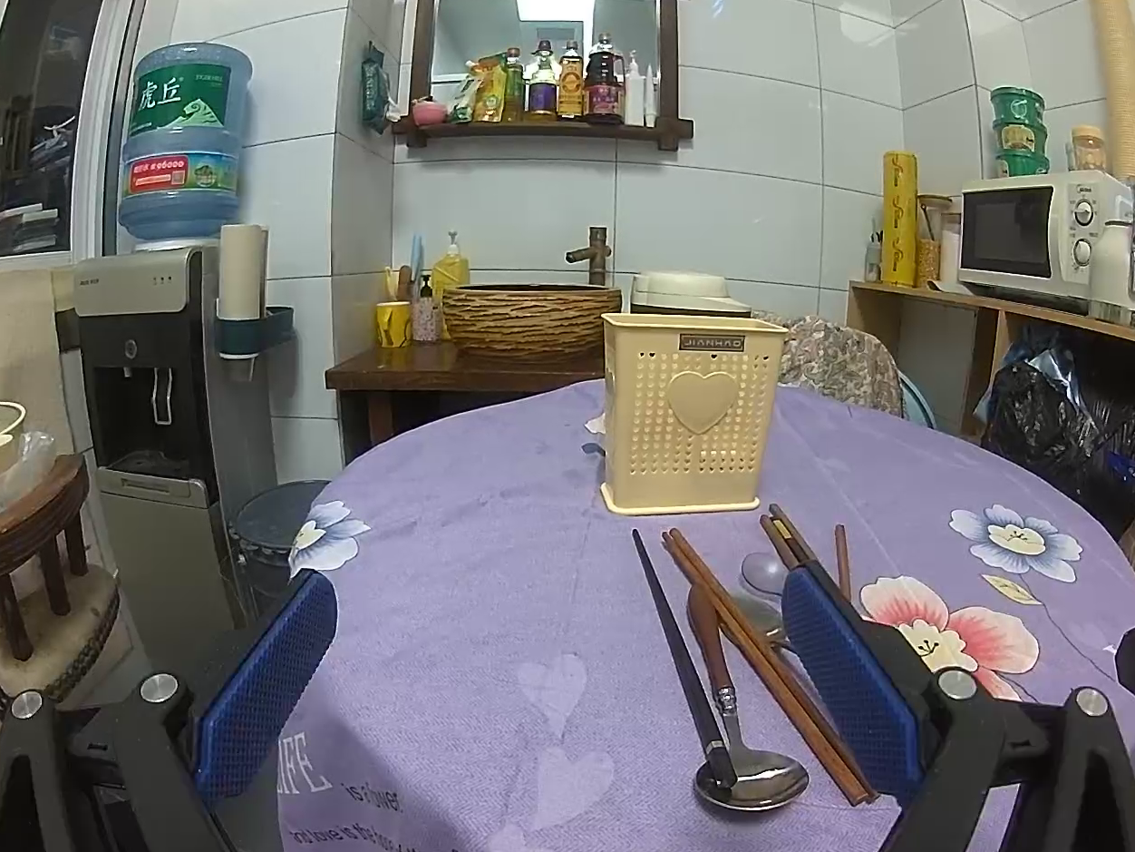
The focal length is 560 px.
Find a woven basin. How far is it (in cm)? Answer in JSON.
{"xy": [494, 320], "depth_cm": 104.8}
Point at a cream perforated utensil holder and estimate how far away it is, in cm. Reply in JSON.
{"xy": [691, 386], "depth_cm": 41.9}
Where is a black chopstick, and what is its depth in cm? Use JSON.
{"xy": [705, 725], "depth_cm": 22.5}
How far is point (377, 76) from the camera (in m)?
1.050
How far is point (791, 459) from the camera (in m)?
0.570
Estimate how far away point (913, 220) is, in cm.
117.3
